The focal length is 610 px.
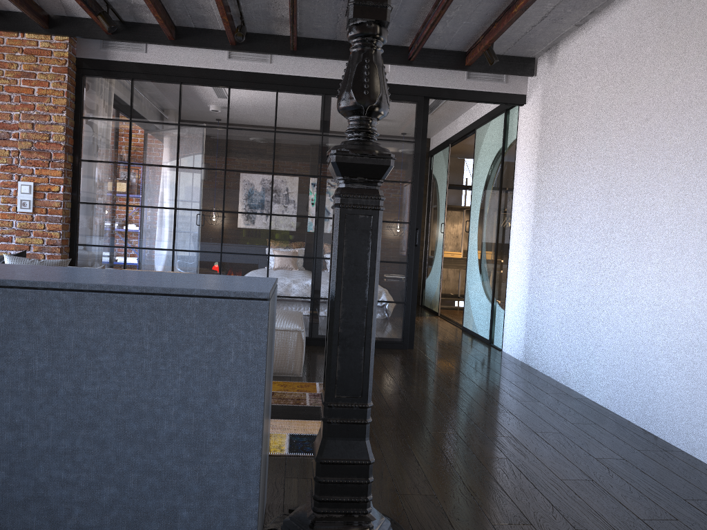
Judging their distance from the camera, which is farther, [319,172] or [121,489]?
[319,172]

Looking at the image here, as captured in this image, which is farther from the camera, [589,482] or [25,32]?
[25,32]

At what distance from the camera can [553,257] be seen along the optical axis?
4.94 meters

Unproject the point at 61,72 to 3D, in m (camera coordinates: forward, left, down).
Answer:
(5.18, 2.47, -1.67)

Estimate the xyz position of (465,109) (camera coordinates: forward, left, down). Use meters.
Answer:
(7.71, -1.40, -2.01)

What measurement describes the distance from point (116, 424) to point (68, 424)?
12cm

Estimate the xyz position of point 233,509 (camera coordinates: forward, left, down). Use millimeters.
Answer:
(1660, 325, 653)

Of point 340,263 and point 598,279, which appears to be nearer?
point 340,263

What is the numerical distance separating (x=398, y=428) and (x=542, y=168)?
117 inches

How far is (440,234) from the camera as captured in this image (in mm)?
8819

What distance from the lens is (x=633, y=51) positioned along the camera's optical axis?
12.8 ft

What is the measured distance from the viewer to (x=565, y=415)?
148 inches

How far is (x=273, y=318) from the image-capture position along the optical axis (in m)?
1.92

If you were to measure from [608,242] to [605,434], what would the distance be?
52.0 inches

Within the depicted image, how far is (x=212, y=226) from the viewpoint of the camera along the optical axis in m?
5.56

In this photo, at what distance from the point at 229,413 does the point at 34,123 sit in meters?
4.56

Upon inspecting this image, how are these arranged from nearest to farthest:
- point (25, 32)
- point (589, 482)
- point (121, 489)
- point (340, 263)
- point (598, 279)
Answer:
point (121, 489) < point (340, 263) < point (589, 482) < point (598, 279) < point (25, 32)

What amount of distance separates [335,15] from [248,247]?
213 cm

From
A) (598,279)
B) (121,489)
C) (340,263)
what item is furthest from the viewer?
(598,279)

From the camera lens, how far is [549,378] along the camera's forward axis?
4.83 meters

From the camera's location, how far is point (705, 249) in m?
3.10

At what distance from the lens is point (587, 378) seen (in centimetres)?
426

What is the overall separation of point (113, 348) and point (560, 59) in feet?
14.9
